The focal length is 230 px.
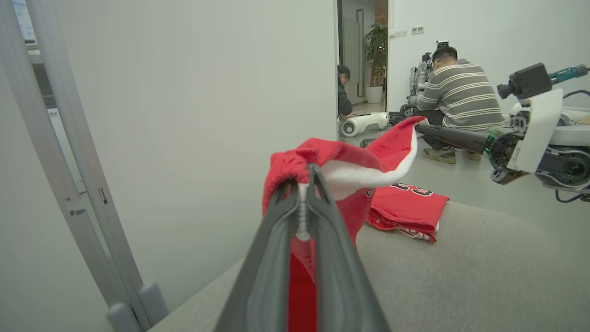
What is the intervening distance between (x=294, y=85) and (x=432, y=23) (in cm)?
287.6

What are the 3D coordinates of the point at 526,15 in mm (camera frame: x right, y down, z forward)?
(2367, -1451, 2131)

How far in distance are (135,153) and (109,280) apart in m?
0.290

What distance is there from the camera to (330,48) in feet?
3.396

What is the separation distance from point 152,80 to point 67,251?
388 mm

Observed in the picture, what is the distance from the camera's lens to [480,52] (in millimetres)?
2476

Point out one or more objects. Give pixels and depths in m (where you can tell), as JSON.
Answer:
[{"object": "red garment", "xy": [392, 143]}, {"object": "striped sweater", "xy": [461, 92], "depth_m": 1.488}]

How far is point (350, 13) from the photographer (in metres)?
3.780

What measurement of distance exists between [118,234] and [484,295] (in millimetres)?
685

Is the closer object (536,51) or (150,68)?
(150,68)

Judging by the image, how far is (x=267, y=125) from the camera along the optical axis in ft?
2.596

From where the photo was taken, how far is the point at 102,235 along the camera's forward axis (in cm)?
45.8

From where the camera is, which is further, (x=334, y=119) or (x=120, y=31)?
(x=334, y=119)

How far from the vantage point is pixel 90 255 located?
17.47 inches

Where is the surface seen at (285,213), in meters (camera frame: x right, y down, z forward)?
(-0.003, 0.019, 0.076)

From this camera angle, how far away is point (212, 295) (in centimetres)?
35.6

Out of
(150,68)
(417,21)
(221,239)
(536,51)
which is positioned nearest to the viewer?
(150,68)

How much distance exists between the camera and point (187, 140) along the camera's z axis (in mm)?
576
